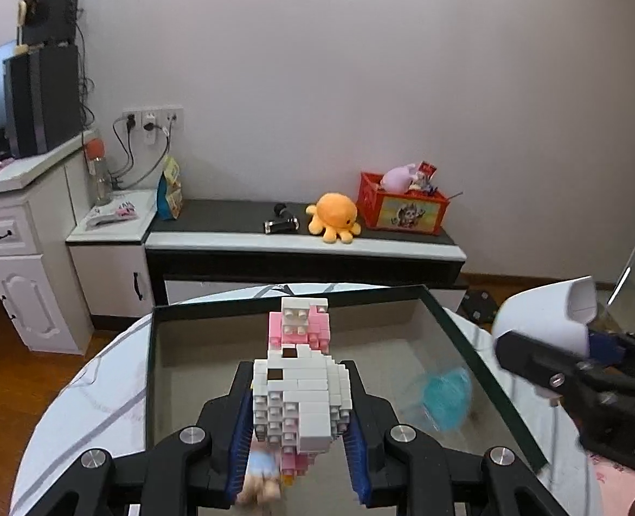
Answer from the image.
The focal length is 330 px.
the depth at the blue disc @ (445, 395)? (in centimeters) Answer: 25.3
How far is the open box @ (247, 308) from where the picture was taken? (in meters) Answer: 0.300
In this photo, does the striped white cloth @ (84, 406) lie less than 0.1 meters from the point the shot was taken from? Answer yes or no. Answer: no
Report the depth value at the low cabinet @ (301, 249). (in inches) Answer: 42.6
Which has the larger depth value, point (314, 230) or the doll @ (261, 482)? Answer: point (314, 230)
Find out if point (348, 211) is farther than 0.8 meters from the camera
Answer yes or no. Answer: yes
